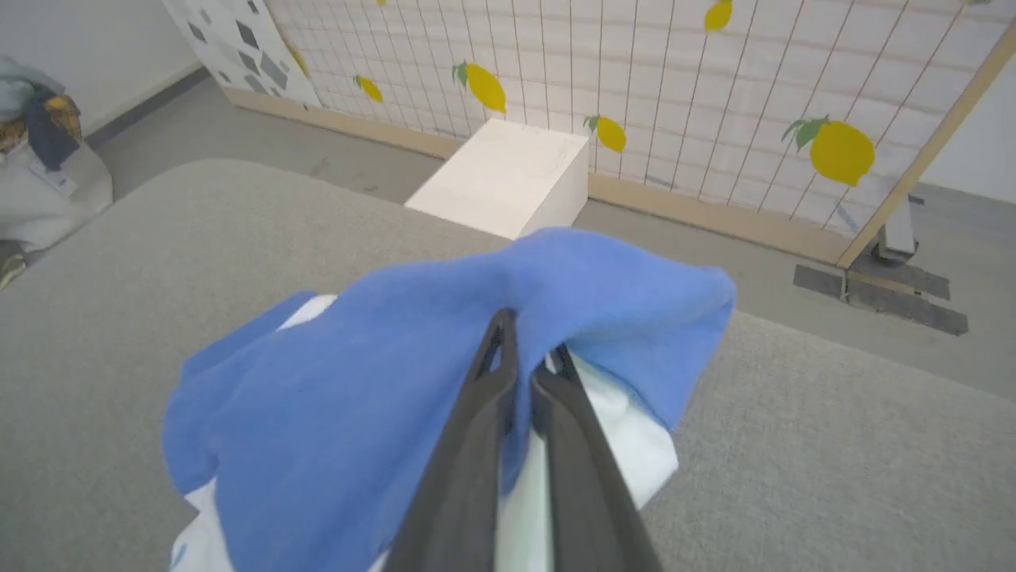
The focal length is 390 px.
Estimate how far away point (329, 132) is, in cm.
115.7
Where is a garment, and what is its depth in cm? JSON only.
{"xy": [312, 402], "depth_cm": 15.0}
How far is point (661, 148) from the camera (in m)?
0.664
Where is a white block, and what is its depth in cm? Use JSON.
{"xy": [509, 187], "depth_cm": 66.3}
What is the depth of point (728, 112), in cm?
56.6
